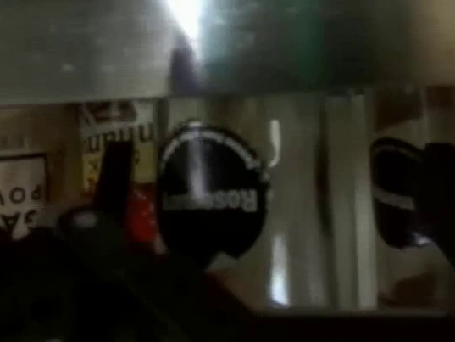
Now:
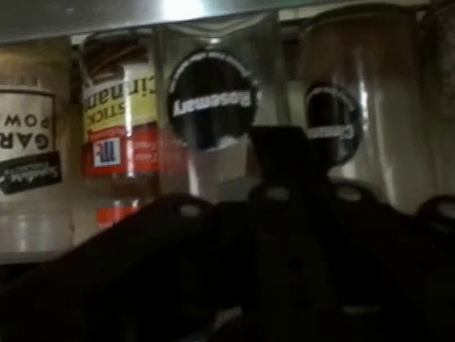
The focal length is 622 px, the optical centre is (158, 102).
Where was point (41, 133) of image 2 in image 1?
[31, 209]
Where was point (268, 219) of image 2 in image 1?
on the gripper
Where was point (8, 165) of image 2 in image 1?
out of view
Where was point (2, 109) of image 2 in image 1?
out of view
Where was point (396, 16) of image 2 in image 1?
out of view
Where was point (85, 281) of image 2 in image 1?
on the gripper
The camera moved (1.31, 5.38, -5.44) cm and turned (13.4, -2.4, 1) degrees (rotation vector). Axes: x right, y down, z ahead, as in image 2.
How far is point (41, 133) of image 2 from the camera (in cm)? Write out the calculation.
Same point in image 1: (31, 209)
Lens distortion: small
Corrected for the turn = (31, 209) rotated by (-13.4, 2.4, -1) degrees = (53, 369)
Shift in y = 369 - 133 = 236 px
Pixels from centre = 369 - 102 = 267 px
Depth = (focal length * move down - pixels from centre * move ahead) / shift = (622 * 5.38 - 267 * (-5.44)) / 236 = (3346.36 - (-1452.48)) / 236 = 4798.84 / 236 = 20.3 cm
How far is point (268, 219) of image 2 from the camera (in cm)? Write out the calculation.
Same point in image 1: it moves with the camera, so can't triangulate
Depth: about 11.7 cm
